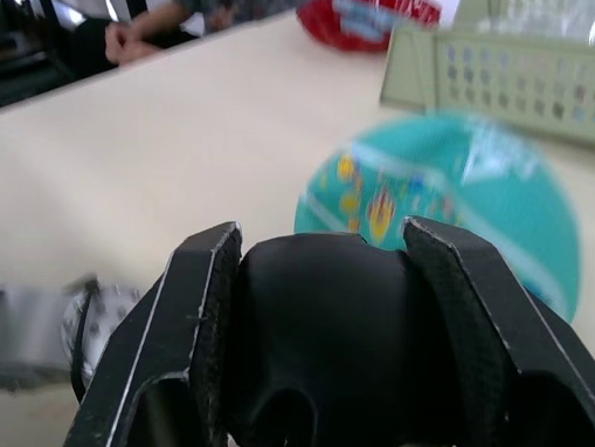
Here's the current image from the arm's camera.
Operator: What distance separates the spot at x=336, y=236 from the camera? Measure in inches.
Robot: Roughly 3.5 inches.
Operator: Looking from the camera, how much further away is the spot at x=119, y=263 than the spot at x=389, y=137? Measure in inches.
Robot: The gap is 4.6 inches.
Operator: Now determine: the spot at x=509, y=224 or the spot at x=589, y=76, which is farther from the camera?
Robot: The spot at x=589, y=76 is the more distant one.
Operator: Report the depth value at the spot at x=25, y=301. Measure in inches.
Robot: Estimated at 10.5 inches.
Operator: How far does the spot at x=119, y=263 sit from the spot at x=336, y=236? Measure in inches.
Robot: I get 14.0 inches.
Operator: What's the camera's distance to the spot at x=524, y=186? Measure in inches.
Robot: I'd estimate 9.5 inches.
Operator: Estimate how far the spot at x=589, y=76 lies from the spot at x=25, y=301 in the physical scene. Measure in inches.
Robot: Around 19.8 inches, point to point.
